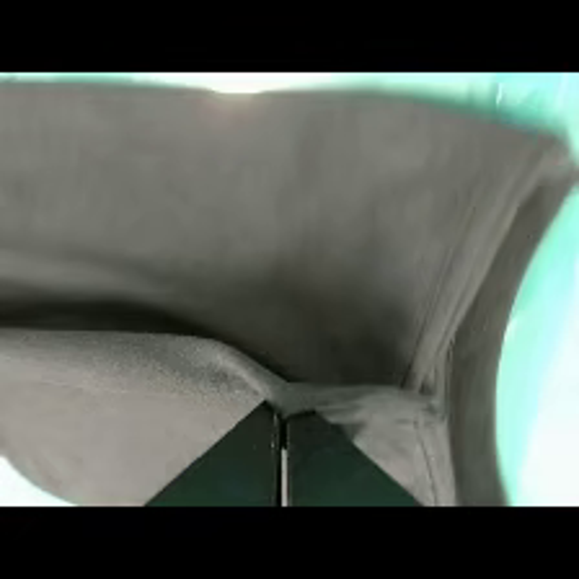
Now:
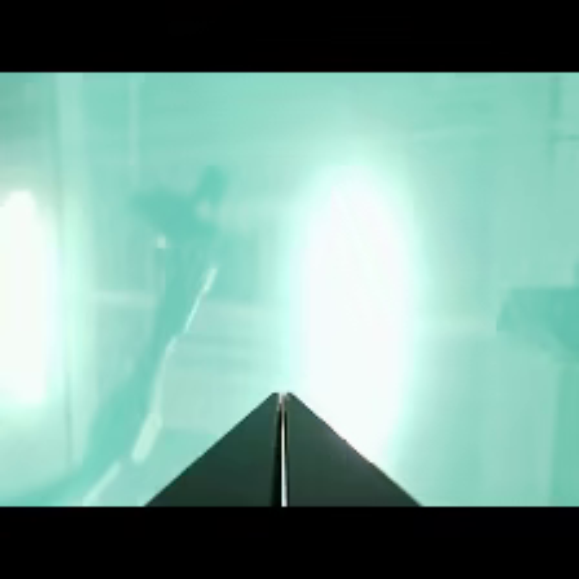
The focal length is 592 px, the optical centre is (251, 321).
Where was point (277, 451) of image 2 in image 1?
on the gripper
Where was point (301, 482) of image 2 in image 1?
on the gripper
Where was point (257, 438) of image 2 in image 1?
on the gripper
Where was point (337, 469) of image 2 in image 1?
on the gripper
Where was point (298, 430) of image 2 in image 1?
on the gripper
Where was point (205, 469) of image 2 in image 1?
on the gripper
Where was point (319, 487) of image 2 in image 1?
on the gripper
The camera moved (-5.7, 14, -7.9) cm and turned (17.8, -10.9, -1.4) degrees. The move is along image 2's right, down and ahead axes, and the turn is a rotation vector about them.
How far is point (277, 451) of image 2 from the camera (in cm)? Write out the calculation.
In image 1: it moves with the camera, so can't triangulate
Depth by eye ≈ 12.8 cm
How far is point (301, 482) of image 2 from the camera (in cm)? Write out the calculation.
In image 1: it moves with the camera, so can't triangulate
Depth by eye ≈ 13.7 cm
